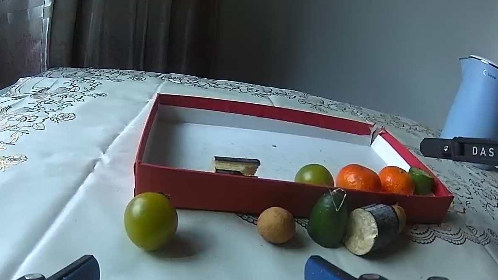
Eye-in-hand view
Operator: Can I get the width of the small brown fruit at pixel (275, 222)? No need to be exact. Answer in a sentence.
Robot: The real-world width of the small brown fruit at pixel (275, 222) is close to 3 centimetres.
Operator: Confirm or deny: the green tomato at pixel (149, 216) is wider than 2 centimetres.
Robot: Yes
